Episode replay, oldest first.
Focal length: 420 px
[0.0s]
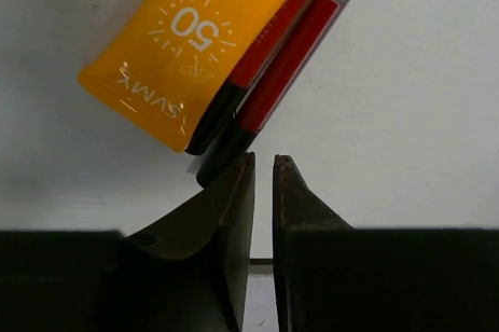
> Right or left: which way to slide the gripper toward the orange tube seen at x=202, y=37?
left
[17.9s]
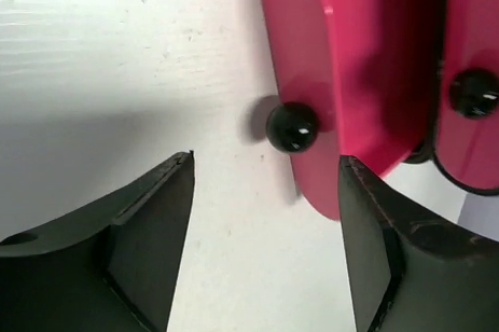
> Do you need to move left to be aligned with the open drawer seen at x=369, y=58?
no
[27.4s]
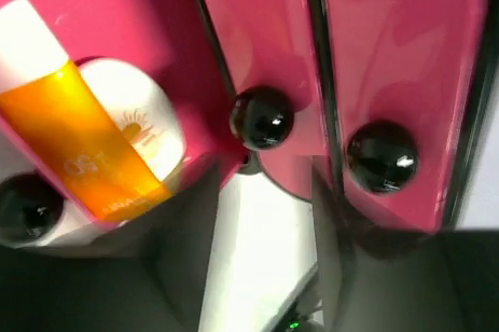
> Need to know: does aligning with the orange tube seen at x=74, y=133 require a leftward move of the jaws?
yes
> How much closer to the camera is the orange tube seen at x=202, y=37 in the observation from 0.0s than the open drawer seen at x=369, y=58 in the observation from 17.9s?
169 millimeters
